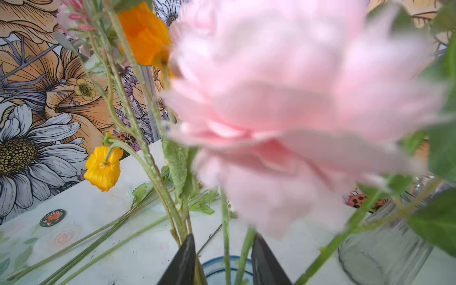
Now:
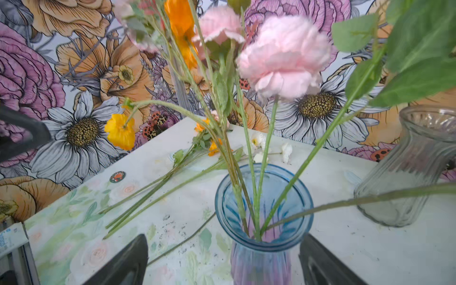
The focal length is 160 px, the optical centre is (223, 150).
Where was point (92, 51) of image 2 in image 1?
[39, 58]
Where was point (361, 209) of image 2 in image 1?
[347, 270]
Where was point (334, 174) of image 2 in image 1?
[315, 222]
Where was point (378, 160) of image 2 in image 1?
[356, 206]
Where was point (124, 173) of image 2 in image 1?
[63, 212]
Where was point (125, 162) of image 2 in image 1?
[68, 197]
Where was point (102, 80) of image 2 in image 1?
[49, 93]
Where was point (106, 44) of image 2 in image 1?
[60, 53]
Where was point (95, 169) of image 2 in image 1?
[24, 203]
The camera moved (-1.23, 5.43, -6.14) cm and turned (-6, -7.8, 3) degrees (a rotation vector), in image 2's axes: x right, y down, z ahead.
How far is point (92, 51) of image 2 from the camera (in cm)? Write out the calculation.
In image 1: (39, 58)
Lens distortion: small, but non-square pixels can throw off triangulation
Estimated depth ≈ 53.4 cm
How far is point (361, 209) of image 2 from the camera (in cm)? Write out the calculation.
In image 1: (347, 270)
Lens distortion: small, but non-square pixels can throw off triangulation
Estimated depth ≈ 36.9 cm
